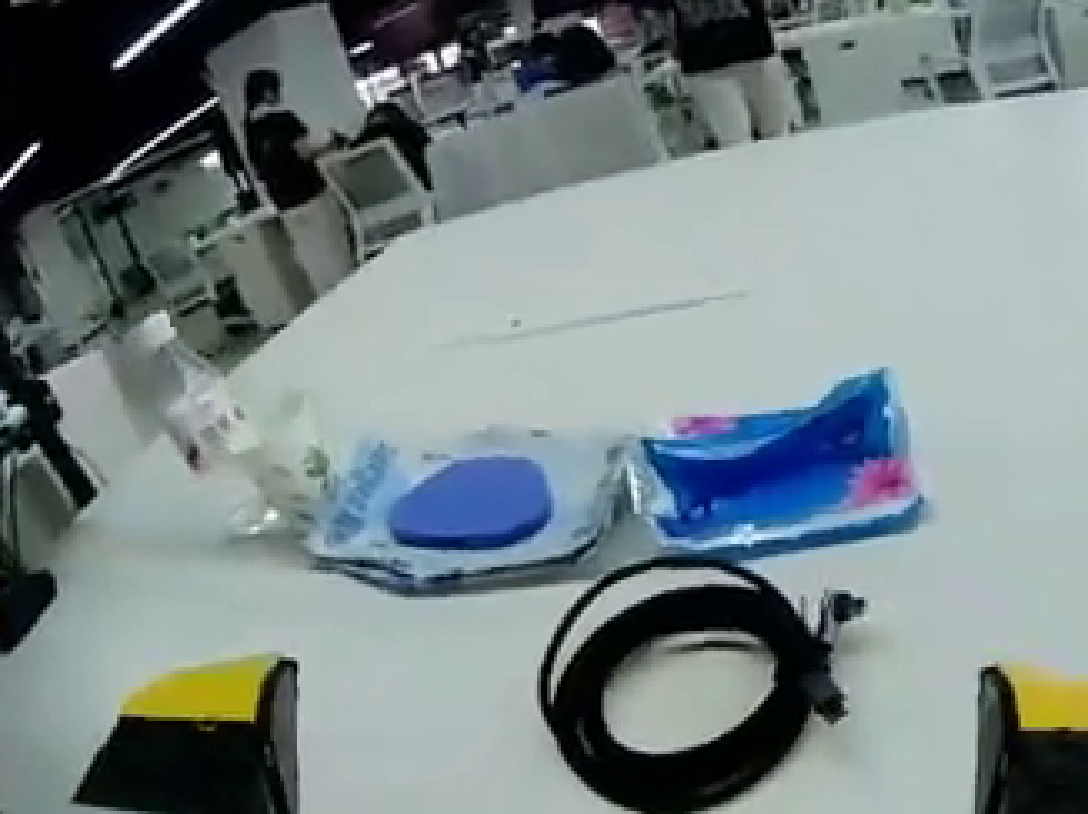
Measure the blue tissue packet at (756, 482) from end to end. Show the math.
Actual span ≈ 13.4 cm
Endpoints: (647, 510), (906, 445)
Apparent span = √((906 − 647)² + (510 − 445)²) = 267 px
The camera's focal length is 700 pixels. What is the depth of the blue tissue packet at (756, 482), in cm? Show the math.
Depth = focal length × actual span / apparent span = 700 × 13.4 / 267 = 35.1 cm
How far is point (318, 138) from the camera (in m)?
3.273
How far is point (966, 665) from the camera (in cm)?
22.5
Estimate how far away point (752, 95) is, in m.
2.729
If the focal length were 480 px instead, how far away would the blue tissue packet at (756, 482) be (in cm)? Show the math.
Depth = focal length × actual span / apparent span = 480 × 13.4 / 267 = 24.1 cm
